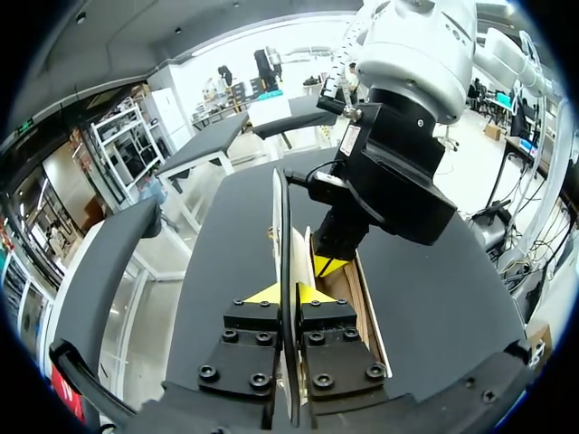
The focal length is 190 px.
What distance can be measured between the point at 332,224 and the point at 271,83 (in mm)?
4882

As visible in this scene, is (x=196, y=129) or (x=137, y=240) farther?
(x=196, y=129)

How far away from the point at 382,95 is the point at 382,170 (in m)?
0.070

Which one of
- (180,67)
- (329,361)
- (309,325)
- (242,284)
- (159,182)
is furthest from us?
(180,67)

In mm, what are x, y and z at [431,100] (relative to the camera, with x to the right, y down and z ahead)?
(102, -82, 90)

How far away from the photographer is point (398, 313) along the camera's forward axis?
0.809 feet

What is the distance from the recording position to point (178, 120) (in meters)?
3.962

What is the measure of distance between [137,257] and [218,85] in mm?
4924

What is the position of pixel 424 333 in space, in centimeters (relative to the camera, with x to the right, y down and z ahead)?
(21.5, 18.8, 20.3)

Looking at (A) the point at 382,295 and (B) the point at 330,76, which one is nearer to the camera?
(B) the point at 330,76

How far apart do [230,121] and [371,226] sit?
2.186m

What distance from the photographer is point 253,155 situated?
3197 mm

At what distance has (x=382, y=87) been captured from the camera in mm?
108

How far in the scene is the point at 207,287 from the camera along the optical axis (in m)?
0.384

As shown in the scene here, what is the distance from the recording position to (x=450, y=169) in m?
1.576

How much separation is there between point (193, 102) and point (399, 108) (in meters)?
6.033

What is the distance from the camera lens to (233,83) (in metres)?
4.045

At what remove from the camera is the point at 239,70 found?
12.822ft

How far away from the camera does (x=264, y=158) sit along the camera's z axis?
295.5cm

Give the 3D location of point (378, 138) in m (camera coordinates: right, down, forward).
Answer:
(0.059, -0.050, 0.110)

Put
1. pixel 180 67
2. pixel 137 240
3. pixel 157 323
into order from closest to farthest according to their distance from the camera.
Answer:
pixel 137 240 < pixel 157 323 < pixel 180 67

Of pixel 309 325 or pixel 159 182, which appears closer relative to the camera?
pixel 309 325

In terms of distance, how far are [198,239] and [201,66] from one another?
224.87 inches
